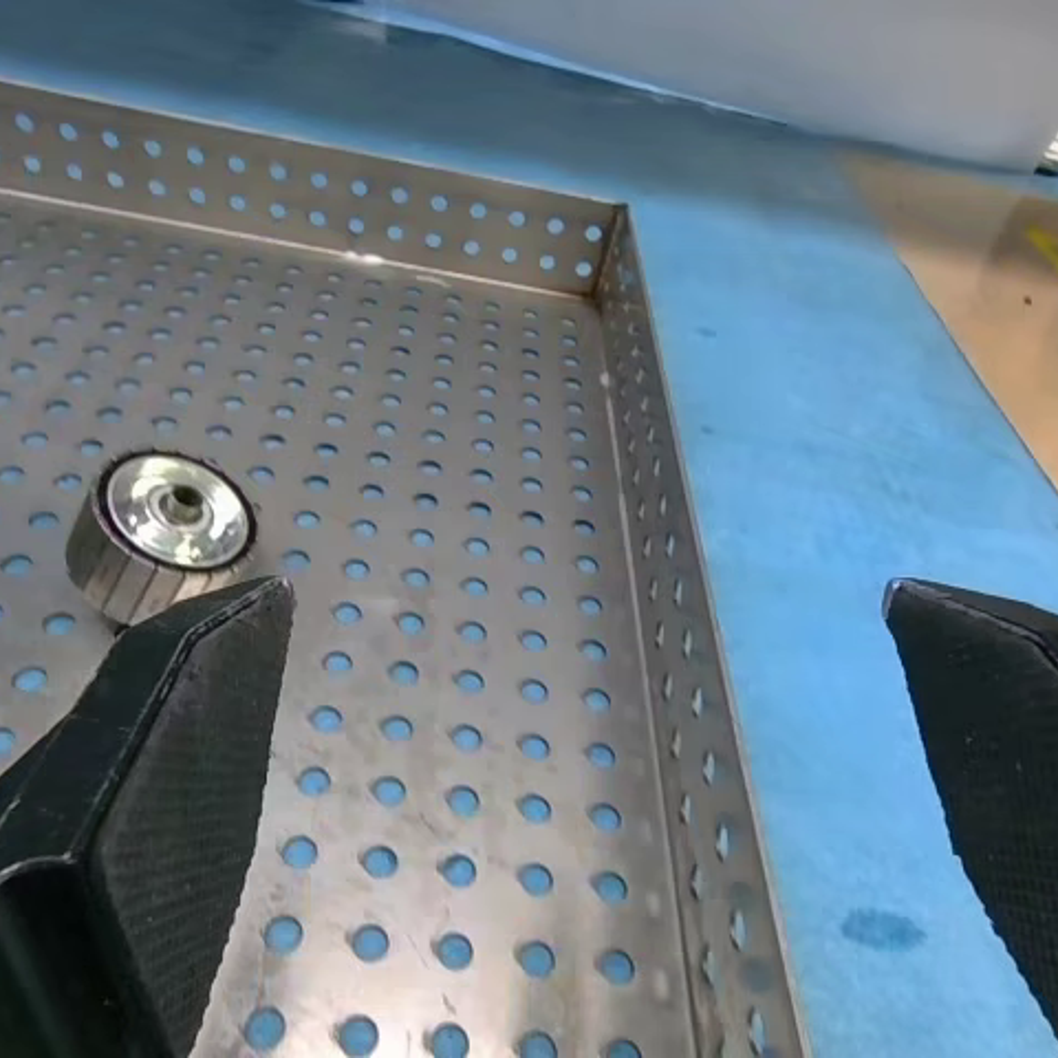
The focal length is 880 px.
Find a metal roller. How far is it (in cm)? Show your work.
Pixel: (164, 530)
Endpoints: (68, 566), (240, 492)
Size in the image = sqrt((240 - 68)**2 + (566 - 492)**2) = 187 px
Physical size ~ 3.8 cm
Distance = focal length * physical size / size in the image = 880 * 3.8 / 187 = 17.9 cm
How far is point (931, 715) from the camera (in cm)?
9.5
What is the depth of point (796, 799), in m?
0.189
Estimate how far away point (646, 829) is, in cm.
17.4
